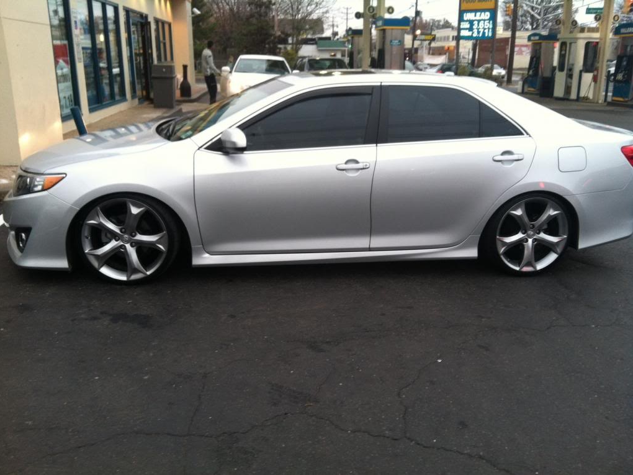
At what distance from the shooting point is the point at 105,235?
187 inches

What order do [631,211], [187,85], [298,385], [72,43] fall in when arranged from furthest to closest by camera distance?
1. [187,85]
2. [72,43]
3. [631,211]
4. [298,385]

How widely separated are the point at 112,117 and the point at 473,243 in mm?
12624

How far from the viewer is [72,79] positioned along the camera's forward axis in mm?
13113

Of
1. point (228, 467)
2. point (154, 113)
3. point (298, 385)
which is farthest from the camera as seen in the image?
point (154, 113)

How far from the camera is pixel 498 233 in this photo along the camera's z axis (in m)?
5.06

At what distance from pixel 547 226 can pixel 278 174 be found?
87.2 inches

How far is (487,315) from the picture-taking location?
4.48 meters

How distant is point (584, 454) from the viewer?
297cm

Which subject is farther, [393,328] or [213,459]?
[393,328]

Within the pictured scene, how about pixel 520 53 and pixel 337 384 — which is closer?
pixel 337 384

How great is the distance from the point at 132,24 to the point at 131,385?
18142 millimetres

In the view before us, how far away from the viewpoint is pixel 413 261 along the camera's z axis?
5.59 m

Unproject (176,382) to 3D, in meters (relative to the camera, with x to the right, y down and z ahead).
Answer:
(-0.75, 0.78, 3.51)

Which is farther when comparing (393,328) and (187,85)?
(187,85)

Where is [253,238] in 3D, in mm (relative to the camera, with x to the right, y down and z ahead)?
(-459, 4, 4753)

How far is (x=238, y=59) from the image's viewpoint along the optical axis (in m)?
18.2

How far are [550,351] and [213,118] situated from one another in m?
2.95

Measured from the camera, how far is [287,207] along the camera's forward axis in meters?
4.70

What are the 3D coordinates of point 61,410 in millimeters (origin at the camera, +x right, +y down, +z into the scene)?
(-1260, 853, 3225)

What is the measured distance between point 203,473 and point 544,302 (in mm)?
2930

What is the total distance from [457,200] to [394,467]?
2513 mm

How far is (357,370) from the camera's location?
12.1 feet
